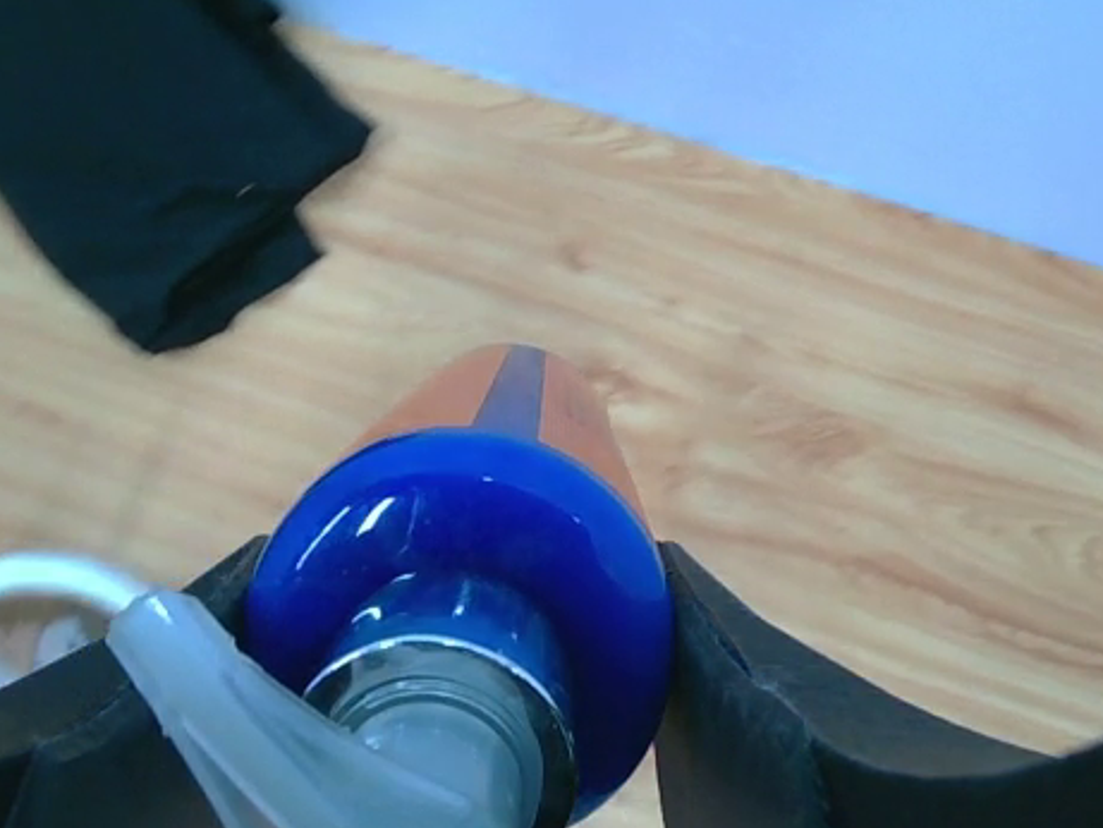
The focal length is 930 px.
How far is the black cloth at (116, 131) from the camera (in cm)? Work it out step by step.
Actual span ≈ 17.9 cm
Edges: (14, 214), (274, 6)
Span in the image = √((274 − 14)² + (214 − 6)²) = 333 px
Distance from the camera = focal length × actual span ÷ span in the image = 930 × 17.9 ÷ 333 = 50.0 cm
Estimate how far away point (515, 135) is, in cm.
51.4
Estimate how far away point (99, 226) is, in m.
0.462
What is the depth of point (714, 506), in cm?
46.5
